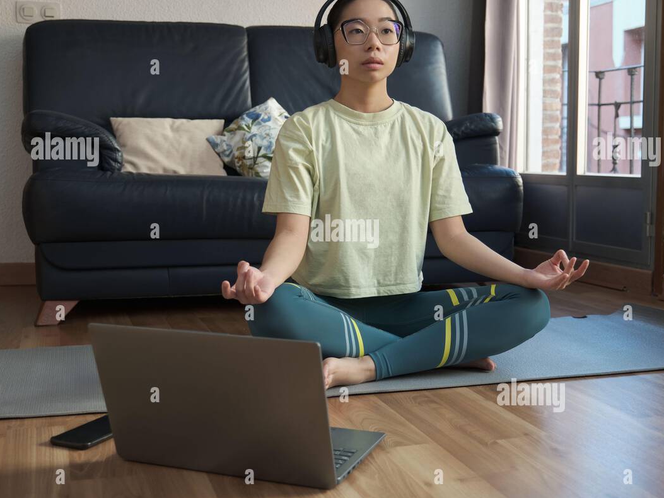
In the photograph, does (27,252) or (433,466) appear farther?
(27,252)

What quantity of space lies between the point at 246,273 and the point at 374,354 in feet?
1.44

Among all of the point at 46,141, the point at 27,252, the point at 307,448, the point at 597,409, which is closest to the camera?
the point at 307,448

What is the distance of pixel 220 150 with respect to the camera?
3.01m

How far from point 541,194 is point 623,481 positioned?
2.62 metres

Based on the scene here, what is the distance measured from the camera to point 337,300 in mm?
1677

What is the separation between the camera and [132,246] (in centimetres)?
246

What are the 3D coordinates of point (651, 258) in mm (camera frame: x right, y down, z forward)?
(1144, 33, 2827)

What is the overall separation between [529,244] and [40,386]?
8.42ft

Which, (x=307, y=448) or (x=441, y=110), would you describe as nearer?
(x=307, y=448)

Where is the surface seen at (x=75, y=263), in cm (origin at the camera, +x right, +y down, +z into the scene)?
(-78, 5, 242)

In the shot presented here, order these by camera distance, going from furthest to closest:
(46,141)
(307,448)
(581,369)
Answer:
1. (46,141)
2. (581,369)
3. (307,448)

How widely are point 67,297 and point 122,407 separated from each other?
1365mm

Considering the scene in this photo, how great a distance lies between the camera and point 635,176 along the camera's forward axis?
2.97 metres

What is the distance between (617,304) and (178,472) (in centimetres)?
190

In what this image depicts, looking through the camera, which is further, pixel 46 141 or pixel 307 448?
pixel 46 141

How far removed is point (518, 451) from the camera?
1.23 m

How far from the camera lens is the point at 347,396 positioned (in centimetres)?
154

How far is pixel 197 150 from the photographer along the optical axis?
3.01 meters

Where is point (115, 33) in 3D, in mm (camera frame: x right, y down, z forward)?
(-850, -844, 3139)

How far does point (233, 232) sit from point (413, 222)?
989 mm

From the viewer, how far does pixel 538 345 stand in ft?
6.40

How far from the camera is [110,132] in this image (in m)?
3.07
